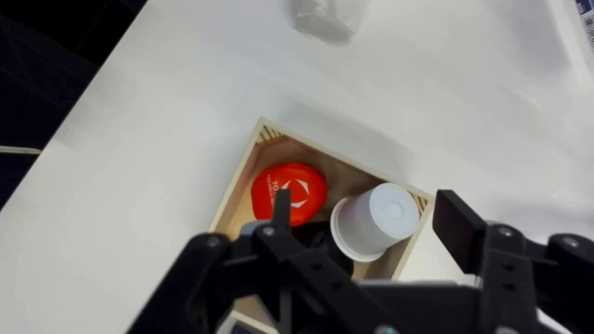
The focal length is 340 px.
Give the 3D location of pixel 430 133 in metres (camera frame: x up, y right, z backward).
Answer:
(0.030, 0.114, -0.295)

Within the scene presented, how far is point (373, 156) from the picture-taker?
29.7 centimetres

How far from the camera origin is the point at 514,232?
0.395ft

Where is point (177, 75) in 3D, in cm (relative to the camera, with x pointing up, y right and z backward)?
(8.2, -10.7, -29.8)

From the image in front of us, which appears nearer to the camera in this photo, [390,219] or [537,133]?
[390,219]

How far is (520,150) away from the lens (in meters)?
0.294

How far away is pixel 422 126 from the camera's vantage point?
0.295m

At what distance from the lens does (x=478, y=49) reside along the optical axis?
292 millimetres

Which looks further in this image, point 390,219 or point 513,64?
point 513,64

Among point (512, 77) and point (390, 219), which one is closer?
point (390, 219)

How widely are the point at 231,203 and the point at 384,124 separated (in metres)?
0.146

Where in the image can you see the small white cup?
(376,221)

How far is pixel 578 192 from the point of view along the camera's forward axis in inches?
11.62

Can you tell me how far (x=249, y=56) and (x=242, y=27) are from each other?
1.04 inches

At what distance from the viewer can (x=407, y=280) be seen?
299mm

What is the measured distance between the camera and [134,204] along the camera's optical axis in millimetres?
301

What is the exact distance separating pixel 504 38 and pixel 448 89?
64mm

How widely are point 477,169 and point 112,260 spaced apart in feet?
1.087
